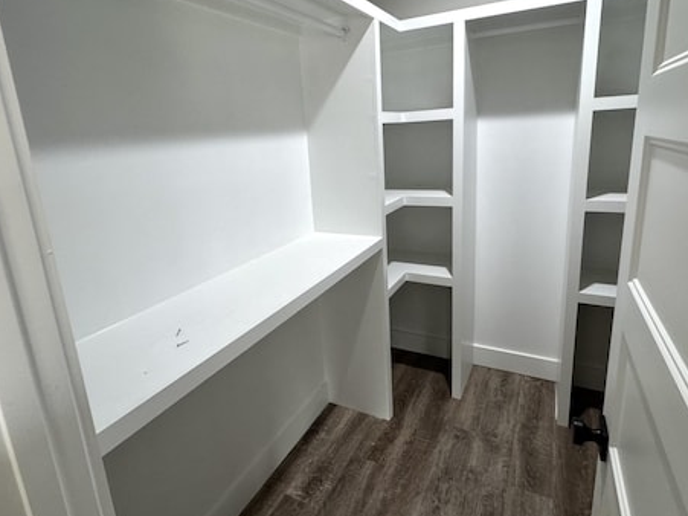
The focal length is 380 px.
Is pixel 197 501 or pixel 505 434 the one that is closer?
pixel 197 501

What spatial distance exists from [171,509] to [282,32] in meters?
1.67

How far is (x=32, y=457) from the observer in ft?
1.25

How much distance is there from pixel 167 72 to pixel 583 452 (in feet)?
7.00

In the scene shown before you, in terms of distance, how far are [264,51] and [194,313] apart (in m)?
0.95

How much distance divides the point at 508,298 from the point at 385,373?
83 cm

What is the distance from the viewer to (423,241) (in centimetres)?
219

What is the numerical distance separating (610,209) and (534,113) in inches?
23.0

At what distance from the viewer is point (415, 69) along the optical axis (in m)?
1.89

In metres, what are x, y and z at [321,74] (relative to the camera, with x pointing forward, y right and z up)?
(1.48, -0.09, 0.76)

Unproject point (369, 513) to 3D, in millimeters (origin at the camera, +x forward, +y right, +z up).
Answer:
(1511, 99, -937)

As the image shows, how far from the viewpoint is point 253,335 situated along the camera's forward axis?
3.10 feet

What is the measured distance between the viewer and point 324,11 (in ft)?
4.16

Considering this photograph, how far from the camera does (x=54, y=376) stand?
1.30 ft

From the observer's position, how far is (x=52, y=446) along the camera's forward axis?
0.40m

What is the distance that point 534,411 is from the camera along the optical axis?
1.94m

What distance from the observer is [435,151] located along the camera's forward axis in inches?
78.2

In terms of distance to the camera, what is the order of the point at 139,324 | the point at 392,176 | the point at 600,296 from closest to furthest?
the point at 139,324 < the point at 600,296 < the point at 392,176

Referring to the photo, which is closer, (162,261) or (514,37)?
(162,261)

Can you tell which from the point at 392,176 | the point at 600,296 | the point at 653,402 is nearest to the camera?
the point at 653,402

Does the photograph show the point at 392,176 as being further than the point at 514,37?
Yes

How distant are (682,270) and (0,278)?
2.58 feet

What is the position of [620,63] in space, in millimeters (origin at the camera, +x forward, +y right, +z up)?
(1534, 1191, 844)
